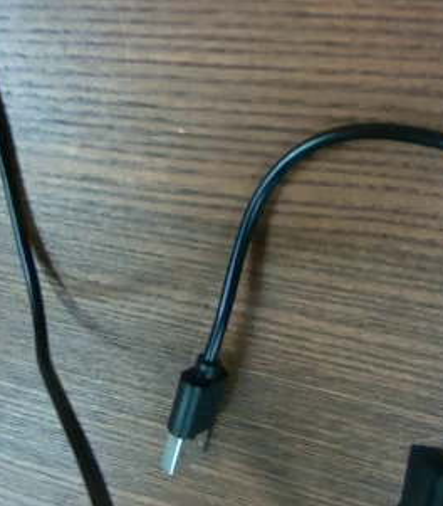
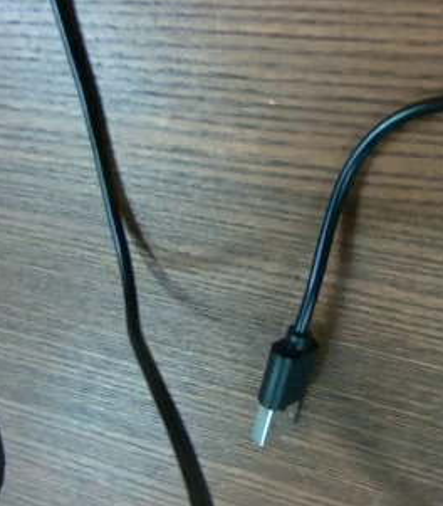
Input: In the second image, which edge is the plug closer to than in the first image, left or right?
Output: Right
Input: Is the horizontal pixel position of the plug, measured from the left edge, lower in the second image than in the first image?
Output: No
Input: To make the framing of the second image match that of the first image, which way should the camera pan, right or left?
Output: Right
